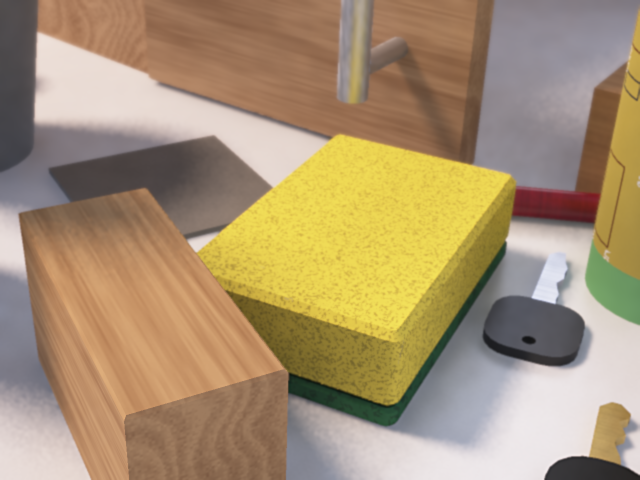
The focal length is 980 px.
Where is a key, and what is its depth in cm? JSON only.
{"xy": [537, 322], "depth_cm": 28.4}
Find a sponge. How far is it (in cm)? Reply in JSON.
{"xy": [364, 268], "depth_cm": 25.7}
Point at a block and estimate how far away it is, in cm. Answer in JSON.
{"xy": [149, 347], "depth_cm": 19.6}
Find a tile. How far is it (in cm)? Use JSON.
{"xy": [175, 179], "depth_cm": 35.6}
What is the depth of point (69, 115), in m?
0.41
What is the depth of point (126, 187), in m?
0.35
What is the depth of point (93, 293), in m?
0.21
